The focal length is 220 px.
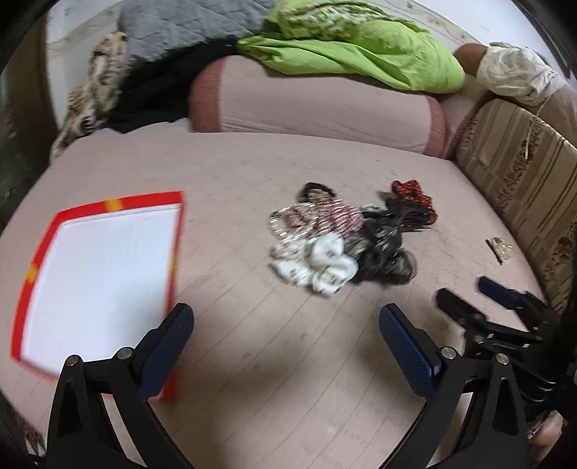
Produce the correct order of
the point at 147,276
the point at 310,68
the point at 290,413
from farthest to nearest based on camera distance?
the point at 310,68, the point at 147,276, the point at 290,413

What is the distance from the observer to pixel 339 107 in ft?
1.643

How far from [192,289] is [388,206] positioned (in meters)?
0.283

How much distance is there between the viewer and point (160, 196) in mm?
278

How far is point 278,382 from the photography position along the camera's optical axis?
170 mm

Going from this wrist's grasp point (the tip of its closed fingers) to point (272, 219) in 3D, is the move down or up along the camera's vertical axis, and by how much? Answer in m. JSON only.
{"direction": "up", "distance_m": 0.065}

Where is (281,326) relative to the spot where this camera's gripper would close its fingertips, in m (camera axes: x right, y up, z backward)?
(-0.005, -0.050, -0.078)

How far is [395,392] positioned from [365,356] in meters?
0.054

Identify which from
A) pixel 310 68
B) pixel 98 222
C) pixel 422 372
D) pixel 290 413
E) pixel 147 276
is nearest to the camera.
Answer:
pixel 422 372

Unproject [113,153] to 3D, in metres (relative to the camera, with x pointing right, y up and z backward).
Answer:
(-0.439, 0.222, -0.398)

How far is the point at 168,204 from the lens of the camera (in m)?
0.286

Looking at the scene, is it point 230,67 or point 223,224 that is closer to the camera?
point 223,224

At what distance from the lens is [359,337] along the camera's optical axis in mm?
206

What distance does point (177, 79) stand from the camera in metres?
0.448

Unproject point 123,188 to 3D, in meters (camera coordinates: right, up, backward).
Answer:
(-0.308, 0.099, -0.324)

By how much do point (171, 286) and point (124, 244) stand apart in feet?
0.386

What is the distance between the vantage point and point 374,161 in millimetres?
467

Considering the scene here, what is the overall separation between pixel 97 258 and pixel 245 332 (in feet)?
0.736

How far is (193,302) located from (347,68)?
624 millimetres

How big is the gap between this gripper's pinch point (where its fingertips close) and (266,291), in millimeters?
108

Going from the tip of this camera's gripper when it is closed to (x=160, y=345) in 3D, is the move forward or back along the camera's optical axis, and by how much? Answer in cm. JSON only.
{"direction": "back", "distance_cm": 5.9}

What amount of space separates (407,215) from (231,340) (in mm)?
285

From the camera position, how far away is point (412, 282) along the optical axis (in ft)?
0.848

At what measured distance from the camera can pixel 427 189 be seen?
0.417 meters

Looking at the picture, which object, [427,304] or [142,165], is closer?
[427,304]

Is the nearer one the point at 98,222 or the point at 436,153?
the point at 98,222

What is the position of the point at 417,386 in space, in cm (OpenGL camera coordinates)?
(4.9, -5.4, -5.9)
